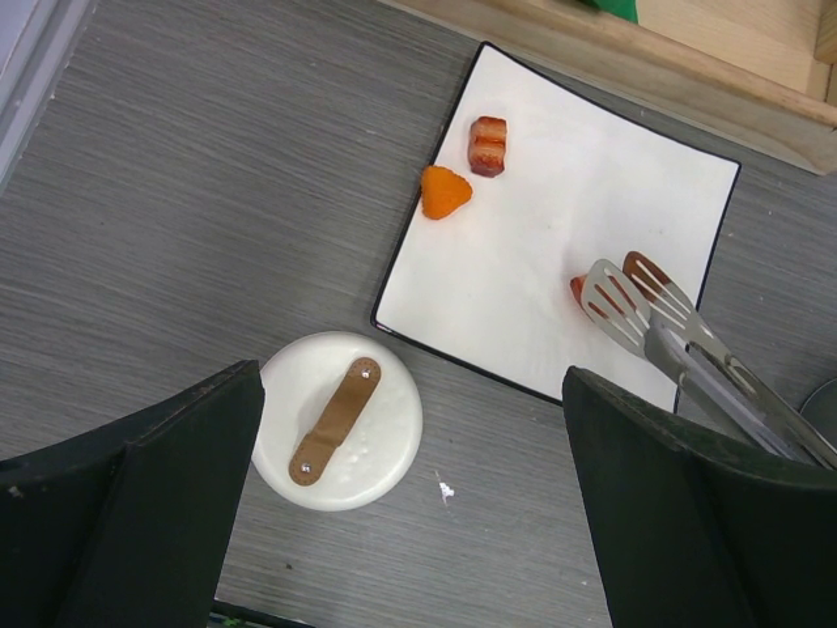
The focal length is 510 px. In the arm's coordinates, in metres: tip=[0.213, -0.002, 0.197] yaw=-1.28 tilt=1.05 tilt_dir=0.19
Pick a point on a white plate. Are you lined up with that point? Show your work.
White plate: at (594, 186)
Going straight down, the gripper lands at: (367, 386)
Error right in the image ≈ 0.160 m
Error up in the image ≈ 0.144 m
Image right, in the arm's axes = (cos(yaw), sin(yaw)) = (cos(-1.28), sin(-1.28)) = (0.287, -0.958)
Image up, in the arm's axes = (-sin(yaw), cos(yaw)) = (0.958, 0.287)
Move = error right * image right + error up * image up = 0.160 * (0.287, -0.958) + 0.144 * (0.958, 0.287) = (0.184, -0.112) m
New position = tip + move = (0.213, -0.002) + (0.184, -0.112) = (0.397, -0.114) m
Distance to move = sqrt(0.184^2 + (-0.112)^2) = 0.215 m
Lined up (within 0.02 m)? 0.215 >= 0.02, so no
